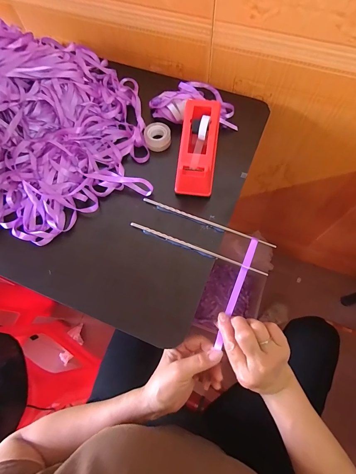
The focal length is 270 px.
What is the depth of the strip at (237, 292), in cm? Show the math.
Edge pixels: (254, 238), (216, 349)
Real size ≈ 17.3 cm
Size in the image = √((254 − 216)² + (349 − 238)²) = 117 px
Distance = focal length × real size / size in the image = 270 × 17.3 / 117 = 39.9 cm
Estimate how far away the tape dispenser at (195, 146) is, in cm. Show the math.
Edge pixels: (203, 100), (192, 195)
Real size ≈ 16.0 cm
Size in the image = √((203 − 192)² + (195 − 100)²) = 96 px
Distance = focal length × real size / size in the image = 270 × 16.0 / 96 = 45.0 cm
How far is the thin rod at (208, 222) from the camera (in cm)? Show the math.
Edge pixels: (143, 200), (276, 247)
Real size ≈ 22.6 cm
Size in the image = √((276 − 143)² + (247 − 200)²) = 141 px
Distance = focal length × real size / size in the image = 270 × 22.6 / 141 = 43.3 cm
